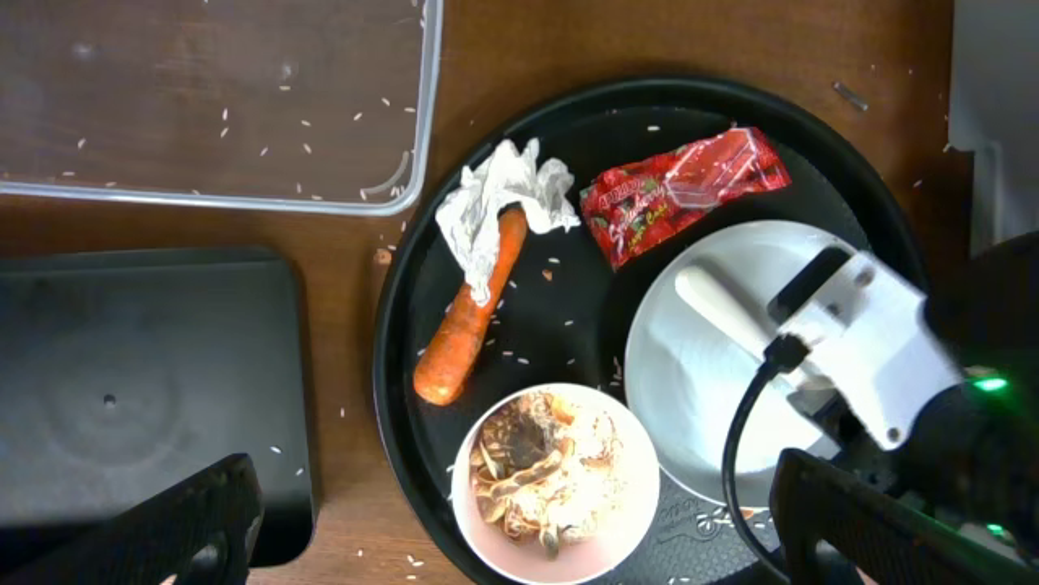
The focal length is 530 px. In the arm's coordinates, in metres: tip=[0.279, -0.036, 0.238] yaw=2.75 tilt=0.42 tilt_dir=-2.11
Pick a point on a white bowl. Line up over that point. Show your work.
White bowl: pixel (552, 473)
Spot straight below the gripper: (495, 329)
Gap right in the image ≈ 0.035 m
Gap up in the image ≈ -0.086 m
Image right, in the arm's axes = (cos(yaw), sin(yaw)) = (cos(2.75), sin(2.75)) = (-0.924, 0.382)
Image up, in the arm's axes = (-sin(yaw), cos(yaw)) = (-0.382, -0.924)
Move = gap right · image right + gap up · image up = 0.035 · (-0.924, 0.382) + (-0.086) · (-0.382, -0.924) = (0.001, 0.093) m
New position = tip + move = (0.279, -0.036) + (0.001, 0.093) = (0.280, 0.057) m
Length of the move = √(0.001² + 0.093²) = 0.093 m
Lined up before the move (within 0.02 m)? 0.093 ≥ 0.02, so no
